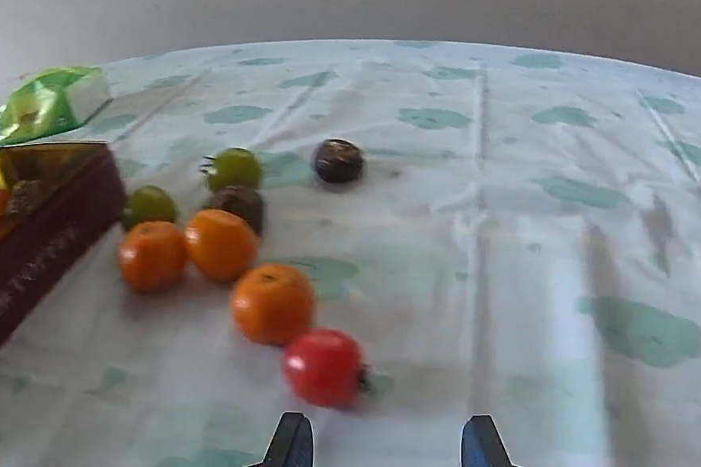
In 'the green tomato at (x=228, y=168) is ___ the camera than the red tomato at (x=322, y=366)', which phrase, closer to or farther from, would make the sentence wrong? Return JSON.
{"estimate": "closer to"}
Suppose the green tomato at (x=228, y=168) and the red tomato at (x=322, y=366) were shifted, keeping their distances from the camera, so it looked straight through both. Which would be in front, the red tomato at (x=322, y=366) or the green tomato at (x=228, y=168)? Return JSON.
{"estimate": "the red tomato"}
